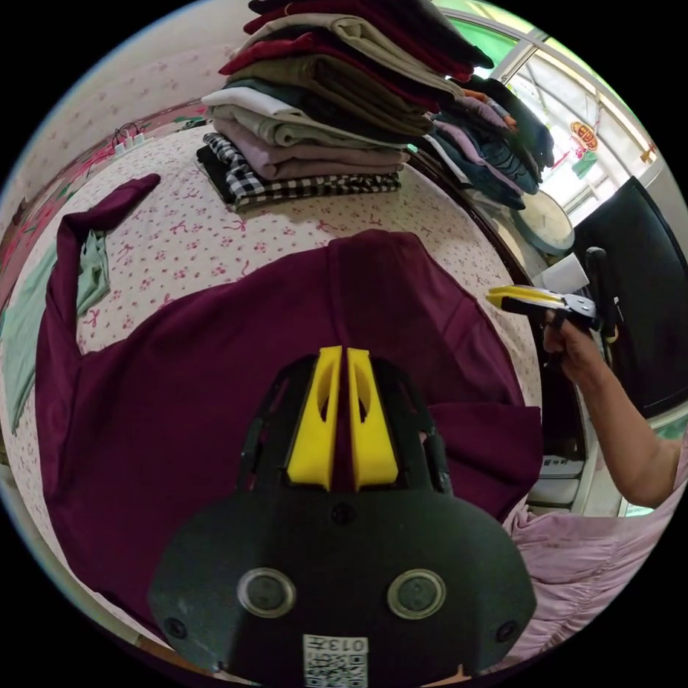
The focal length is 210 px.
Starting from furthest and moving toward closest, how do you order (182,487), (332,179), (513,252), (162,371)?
(513,252), (332,179), (162,371), (182,487)

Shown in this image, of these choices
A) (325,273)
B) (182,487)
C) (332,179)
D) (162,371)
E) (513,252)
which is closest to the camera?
(182,487)

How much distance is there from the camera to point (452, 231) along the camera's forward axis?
0.370m

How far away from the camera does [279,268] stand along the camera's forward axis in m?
0.193

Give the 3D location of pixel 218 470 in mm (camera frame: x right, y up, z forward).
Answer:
(-99, -99, 129)

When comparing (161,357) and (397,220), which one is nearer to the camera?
(161,357)

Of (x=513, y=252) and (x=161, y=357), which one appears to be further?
(x=513, y=252)

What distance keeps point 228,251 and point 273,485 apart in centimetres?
23.7

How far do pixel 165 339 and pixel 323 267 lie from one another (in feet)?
0.552

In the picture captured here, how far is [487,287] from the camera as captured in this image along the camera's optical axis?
0.336 metres

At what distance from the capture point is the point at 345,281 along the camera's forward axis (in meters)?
0.215

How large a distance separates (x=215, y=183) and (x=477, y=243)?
519mm

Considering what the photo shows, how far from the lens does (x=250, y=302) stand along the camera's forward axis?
179mm

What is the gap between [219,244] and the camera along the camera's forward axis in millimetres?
203

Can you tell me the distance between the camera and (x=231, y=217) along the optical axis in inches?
8.70

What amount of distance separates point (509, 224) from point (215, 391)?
0.863 metres

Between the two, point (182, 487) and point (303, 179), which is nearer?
point (182, 487)

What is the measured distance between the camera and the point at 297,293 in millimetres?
198

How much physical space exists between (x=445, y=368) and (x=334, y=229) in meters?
0.225

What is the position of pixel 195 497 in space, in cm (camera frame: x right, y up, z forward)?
(-12.0, -12.1, 11.4)

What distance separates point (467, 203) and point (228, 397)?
2.146 ft

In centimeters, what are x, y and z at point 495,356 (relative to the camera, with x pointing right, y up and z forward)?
(23.2, -1.7, 27.0)

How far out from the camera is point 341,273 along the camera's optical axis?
21.5cm
